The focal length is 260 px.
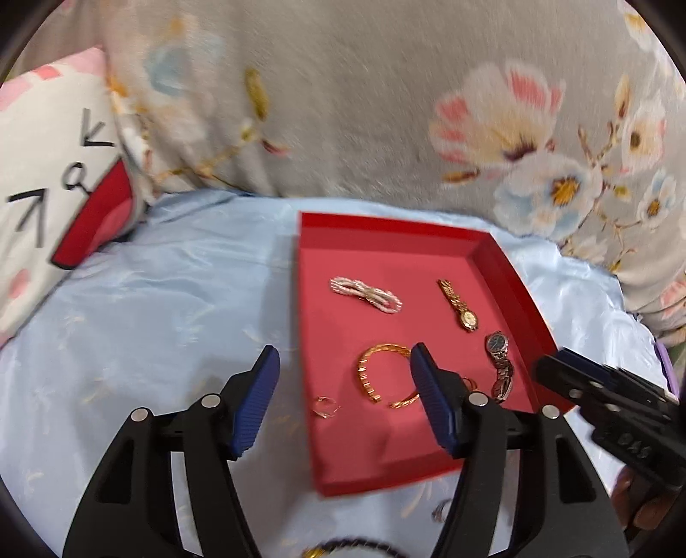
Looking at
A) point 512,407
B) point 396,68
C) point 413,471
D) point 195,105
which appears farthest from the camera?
point 195,105

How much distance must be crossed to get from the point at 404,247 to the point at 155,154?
39.9cm

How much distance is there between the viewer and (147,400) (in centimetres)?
14.6

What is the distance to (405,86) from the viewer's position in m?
0.241

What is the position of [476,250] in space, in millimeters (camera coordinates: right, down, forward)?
(182, -37, 324)

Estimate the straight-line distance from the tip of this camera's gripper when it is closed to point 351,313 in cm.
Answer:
11.2

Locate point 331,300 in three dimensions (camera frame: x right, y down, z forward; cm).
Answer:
(-1.1, 2.1, 24.8)

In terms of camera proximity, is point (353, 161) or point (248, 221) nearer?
point (248, 221)

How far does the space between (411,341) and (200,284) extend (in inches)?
8.30

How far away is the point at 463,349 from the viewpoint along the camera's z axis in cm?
23.6

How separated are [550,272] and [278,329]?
1.399 ft

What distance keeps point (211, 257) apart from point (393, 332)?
0.199 metres

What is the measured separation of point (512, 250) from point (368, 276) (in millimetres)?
246

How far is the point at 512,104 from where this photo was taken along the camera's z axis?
226 mm

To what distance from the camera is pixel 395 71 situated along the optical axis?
226 millimetres

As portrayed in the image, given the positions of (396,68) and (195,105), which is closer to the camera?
(396,68)

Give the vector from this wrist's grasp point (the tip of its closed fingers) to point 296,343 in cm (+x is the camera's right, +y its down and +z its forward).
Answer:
(-3.9, 2.1, 8.6)

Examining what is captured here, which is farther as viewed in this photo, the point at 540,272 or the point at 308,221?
the point at 540,272

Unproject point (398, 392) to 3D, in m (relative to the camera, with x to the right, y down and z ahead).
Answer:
(0.044, 0.092, 0.196)

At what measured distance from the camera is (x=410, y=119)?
27.5 cm

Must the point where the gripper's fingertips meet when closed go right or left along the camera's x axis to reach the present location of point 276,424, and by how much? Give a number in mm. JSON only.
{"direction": "left", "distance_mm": 48}

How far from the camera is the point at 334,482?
0.139 metres

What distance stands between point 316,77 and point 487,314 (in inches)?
13.36

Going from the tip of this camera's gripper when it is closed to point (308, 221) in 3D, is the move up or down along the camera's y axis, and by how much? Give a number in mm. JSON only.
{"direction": "up", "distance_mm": 92}

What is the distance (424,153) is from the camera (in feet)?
1.018

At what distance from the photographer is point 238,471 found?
13.0 cm

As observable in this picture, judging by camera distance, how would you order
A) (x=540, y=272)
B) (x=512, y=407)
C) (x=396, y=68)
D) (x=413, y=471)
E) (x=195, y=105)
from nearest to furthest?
(x=413, y=471)
(x=512, y=407)
(x=396, y=68)
(x=195, y=105)
(x=540, y=272)
